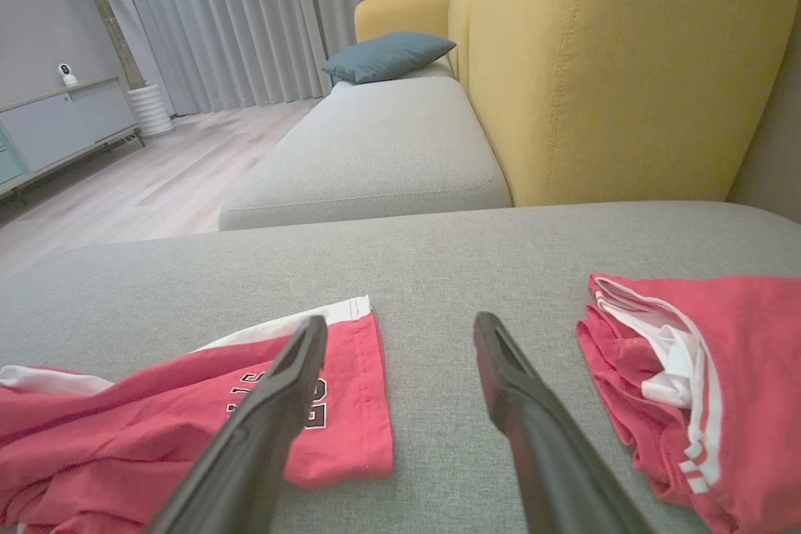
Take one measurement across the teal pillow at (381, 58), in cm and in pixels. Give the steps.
Real span ≈ 52.0 cm
Endpoints: (331, 75), (444, 39)
Span in pixels = √((444 − 331)² + (75 − 39)²) = 119 px
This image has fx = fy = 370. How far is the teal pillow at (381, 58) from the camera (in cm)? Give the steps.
Distance from the camera = focal length × real span / span in pixels = 370 × 52.0 / 119 = 161.7 cm
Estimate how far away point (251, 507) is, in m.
0.06
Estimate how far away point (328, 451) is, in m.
0.21
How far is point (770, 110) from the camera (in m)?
0.46
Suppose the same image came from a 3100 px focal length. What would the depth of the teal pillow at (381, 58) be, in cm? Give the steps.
Distance from the camera = focal length × real span / span in pixels = 3100 × 52.0 / 119 = 1354.6 cm
